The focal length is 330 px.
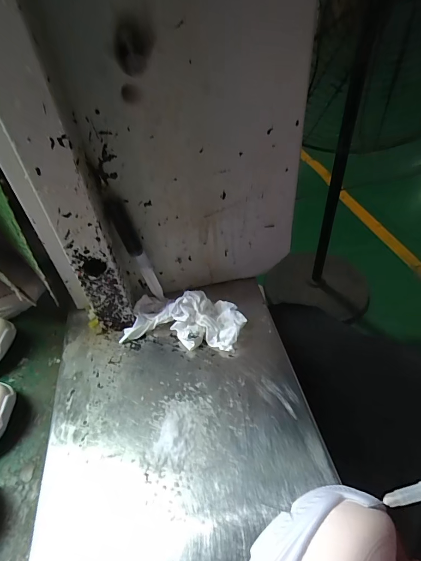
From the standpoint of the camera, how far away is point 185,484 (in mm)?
264

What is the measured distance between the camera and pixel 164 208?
33.1 centimetres

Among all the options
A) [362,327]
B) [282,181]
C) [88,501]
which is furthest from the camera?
[362,327]

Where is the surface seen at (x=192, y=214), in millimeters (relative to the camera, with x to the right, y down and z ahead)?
(-18, -68, 345)

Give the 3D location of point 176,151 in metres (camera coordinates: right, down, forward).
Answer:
(-0.030, -0.113, 0.292)

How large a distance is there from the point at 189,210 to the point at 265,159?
89mm

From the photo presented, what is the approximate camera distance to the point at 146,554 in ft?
0.773

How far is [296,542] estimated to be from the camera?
13.7 cm

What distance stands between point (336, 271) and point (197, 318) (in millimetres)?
1040

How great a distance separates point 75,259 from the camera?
0.997 ft

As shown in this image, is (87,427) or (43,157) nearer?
(43,157)

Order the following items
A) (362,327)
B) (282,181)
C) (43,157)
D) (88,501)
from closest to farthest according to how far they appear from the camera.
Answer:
(43,157) → (88,501) → (282,181) → (362,327)

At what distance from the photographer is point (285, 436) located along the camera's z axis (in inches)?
11.27

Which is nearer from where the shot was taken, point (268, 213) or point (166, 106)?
point (166, 106)

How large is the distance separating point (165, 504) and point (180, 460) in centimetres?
3.2

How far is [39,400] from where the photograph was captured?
13.93 inches

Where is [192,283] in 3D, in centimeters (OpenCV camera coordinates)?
(-2.3, 0.4, 41.1)

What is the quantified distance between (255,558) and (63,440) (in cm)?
21.8

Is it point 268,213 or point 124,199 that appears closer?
point 124,199

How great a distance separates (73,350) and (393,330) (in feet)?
3.665

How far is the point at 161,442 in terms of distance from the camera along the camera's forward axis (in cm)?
28.6

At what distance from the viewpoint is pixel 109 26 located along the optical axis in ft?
0.739

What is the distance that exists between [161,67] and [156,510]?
335mm
